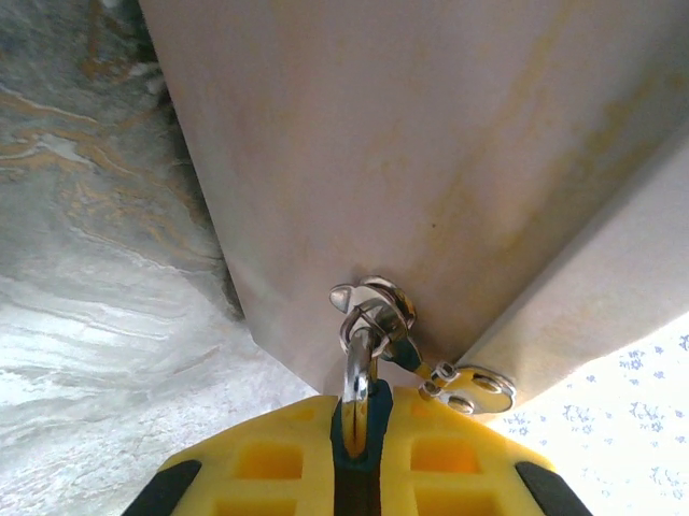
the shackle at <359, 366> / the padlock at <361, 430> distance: 11 millimeters
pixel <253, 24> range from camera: 60 millimeters
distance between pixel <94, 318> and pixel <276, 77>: 86 millimeters
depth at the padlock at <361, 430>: 72 millimeters
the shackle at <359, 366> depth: 76 millimeters
